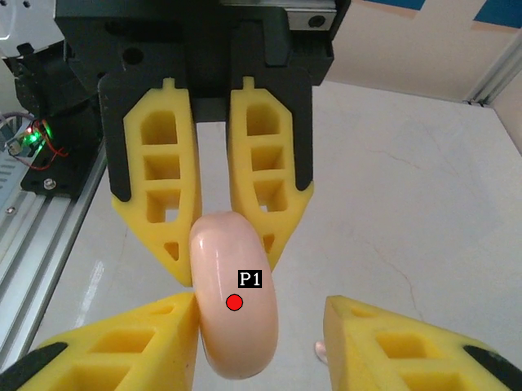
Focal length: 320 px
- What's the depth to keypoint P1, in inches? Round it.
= 3
